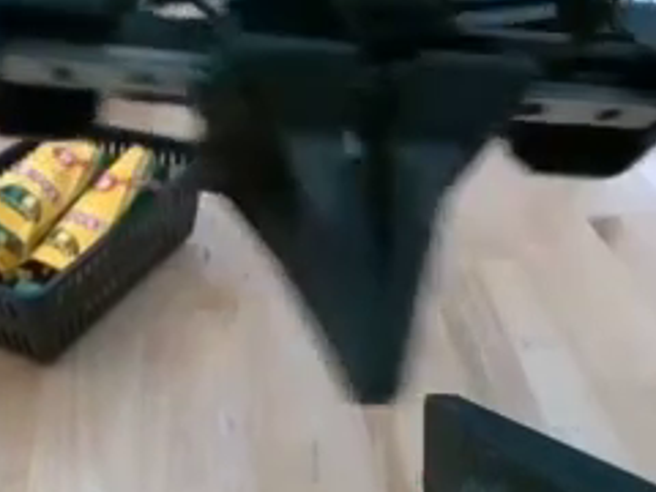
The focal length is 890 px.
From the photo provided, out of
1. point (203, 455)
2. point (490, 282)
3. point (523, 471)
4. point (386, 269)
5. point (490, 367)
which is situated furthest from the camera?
point (490, 282)

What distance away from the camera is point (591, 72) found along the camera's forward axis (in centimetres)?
24.6

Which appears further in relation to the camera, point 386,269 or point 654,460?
point 654,460

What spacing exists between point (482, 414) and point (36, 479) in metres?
0.28

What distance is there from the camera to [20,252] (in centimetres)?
38.8

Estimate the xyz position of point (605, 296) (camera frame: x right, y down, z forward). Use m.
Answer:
(0.122, 0.024, 0.444)

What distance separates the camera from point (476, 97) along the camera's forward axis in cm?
21.1

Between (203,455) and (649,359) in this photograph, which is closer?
(203,455)

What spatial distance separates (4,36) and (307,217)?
0.281ft

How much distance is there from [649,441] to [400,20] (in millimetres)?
223

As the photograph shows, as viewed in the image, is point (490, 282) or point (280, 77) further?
point (490, 282)

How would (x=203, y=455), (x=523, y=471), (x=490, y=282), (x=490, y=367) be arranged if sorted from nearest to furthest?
(x=523, y=471), (x=203, y=455), (x=490, y=367), (x=490, y=282)

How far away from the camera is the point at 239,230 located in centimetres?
49.4

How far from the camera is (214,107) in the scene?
20.6cm

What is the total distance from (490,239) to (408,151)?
0.29m

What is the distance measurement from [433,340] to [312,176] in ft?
0.77

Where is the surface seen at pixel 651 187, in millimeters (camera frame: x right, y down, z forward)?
(169, -31, 532)

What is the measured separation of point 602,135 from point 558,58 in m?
0.03

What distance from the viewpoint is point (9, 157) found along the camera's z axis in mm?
469

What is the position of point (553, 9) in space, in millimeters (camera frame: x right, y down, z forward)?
(164, -179, 733)

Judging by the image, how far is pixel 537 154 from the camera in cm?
26.6

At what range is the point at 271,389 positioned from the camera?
0.38 metres

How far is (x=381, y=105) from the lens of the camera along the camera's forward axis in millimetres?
204
